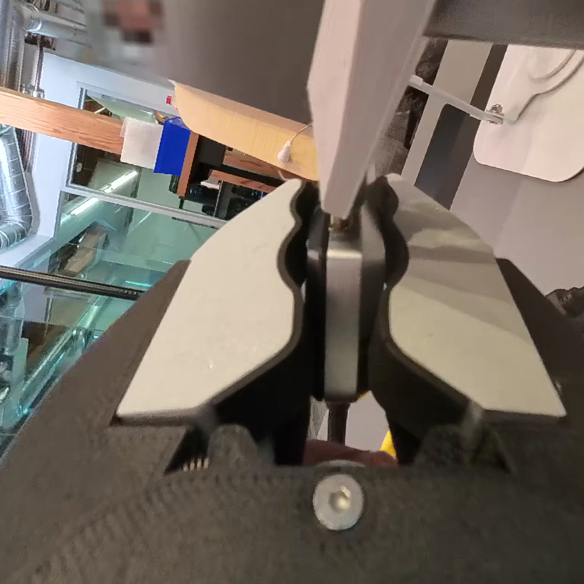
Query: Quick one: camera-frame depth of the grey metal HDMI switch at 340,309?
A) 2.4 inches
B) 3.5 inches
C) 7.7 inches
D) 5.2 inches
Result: B
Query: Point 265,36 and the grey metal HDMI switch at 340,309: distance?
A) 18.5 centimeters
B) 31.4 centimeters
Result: B
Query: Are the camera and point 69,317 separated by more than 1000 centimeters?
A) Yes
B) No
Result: B
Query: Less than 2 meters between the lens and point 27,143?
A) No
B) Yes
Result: A
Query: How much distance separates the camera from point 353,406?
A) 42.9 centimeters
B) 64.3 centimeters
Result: B
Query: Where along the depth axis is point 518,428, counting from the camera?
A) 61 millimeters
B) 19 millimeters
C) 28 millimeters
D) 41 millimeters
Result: A
